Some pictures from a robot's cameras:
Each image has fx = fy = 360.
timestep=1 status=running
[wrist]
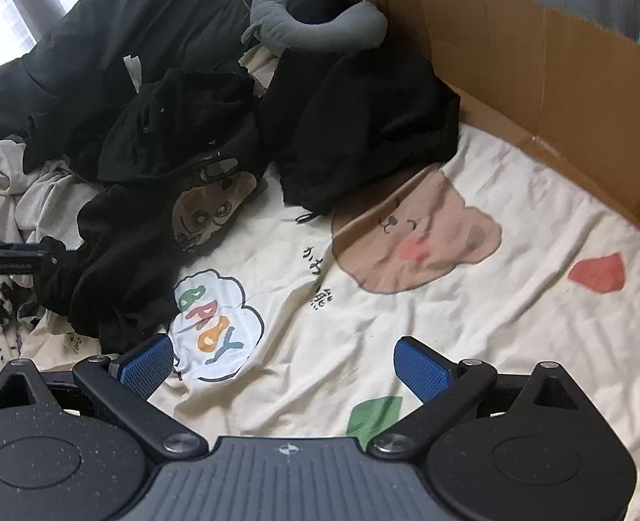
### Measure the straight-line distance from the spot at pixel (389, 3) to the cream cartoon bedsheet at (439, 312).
Approx. 62.0 centimeters.

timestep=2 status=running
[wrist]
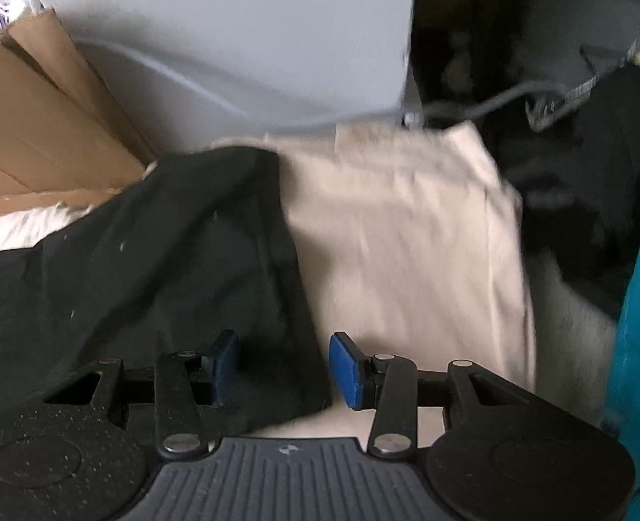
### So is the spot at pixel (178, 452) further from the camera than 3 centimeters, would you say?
Yes.

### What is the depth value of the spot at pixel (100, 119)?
Approx. 20.1 centimeters.

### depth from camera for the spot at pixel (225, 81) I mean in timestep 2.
Approx. 21.4 centimeters.

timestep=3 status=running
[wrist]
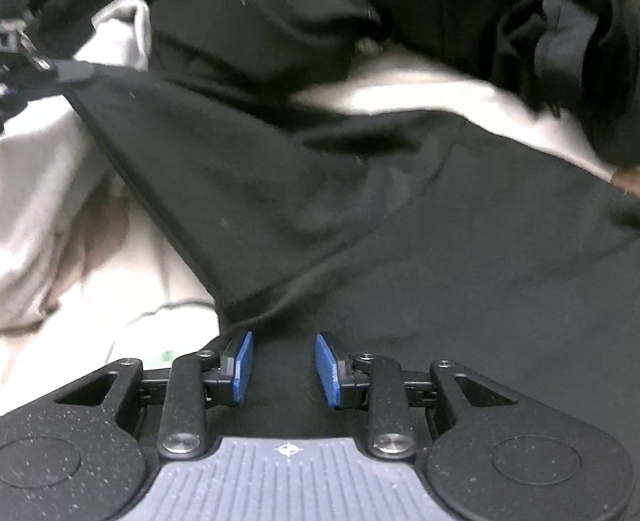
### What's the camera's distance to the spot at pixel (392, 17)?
Approx. 24.1 centimeters.

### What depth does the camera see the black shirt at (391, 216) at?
Approx. 19.6 centimeters.

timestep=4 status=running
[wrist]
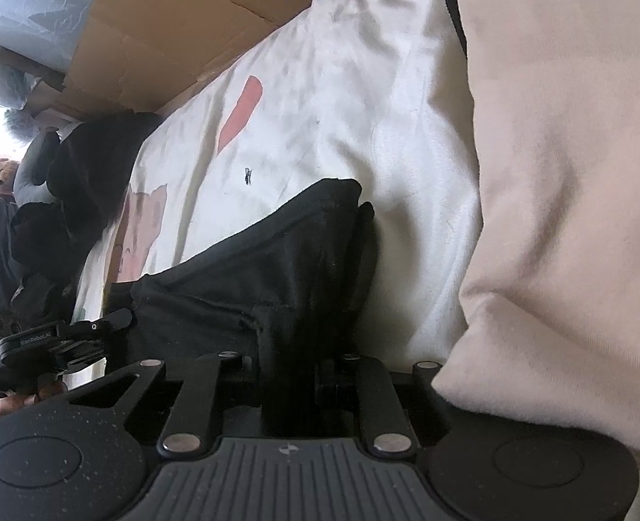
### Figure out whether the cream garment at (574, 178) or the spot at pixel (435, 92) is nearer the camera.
The cream garment at (574, 178).

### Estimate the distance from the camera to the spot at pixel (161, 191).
Approx. 36.2 centimeters.

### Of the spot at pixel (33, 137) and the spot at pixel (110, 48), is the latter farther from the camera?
No.

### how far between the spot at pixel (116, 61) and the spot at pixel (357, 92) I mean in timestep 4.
Approx. 51.1 centimeters.

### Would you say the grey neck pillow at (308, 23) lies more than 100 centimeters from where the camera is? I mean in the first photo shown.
No.

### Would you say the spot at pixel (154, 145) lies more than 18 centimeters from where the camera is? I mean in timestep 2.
Yes.

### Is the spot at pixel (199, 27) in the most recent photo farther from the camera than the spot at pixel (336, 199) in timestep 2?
Yes.

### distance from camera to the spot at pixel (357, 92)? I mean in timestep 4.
Approx. 18.3 centimeters.

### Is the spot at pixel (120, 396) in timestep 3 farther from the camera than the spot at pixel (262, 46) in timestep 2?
No.

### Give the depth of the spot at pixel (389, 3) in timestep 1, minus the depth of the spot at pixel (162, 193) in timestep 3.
43.4 centimeters.

